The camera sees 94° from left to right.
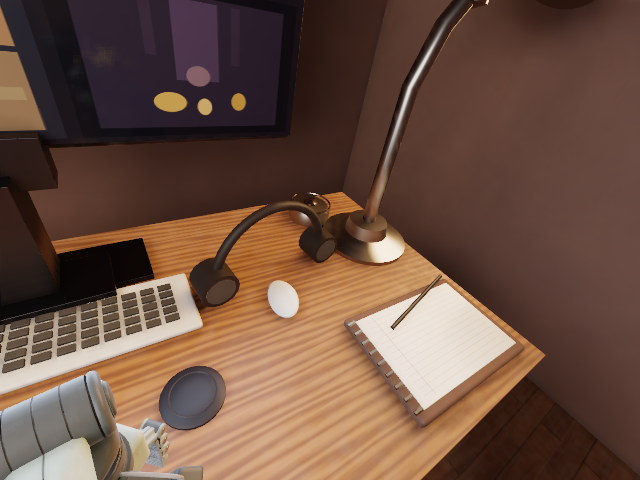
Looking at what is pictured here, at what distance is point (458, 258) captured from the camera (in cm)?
196.8

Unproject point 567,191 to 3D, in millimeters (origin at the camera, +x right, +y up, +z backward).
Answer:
(1175, 230, -1415)

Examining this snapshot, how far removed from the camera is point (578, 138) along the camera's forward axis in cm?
134.0

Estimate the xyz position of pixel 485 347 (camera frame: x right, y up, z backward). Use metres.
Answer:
(0.495, -0.322, -0.892)

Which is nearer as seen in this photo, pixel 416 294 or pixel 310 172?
pixel 416 294

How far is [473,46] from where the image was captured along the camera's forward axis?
1613mm

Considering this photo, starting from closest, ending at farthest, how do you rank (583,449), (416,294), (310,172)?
(416,294), (583,449), (310,172)

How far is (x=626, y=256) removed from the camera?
4.249 feet

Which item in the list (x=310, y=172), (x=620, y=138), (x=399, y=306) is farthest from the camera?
(x=310, y=172)

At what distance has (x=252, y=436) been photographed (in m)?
0.63

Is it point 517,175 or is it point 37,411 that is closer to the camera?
point 37,411

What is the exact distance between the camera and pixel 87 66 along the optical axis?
631mm

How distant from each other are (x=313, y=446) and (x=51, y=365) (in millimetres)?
606

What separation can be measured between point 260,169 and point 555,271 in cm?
190.0

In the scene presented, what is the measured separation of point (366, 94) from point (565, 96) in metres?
1.31

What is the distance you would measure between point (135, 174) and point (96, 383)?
6.138 feet

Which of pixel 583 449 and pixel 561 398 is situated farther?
pixel 561 398

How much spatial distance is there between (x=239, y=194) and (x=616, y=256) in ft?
7.06

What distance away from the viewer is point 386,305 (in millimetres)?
965

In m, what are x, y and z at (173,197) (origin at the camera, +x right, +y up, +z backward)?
(-0.960, 0.278, -1.953)

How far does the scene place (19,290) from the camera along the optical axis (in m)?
0.73

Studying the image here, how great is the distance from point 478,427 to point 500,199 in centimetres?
119.5

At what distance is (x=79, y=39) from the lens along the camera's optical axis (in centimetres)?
60.1
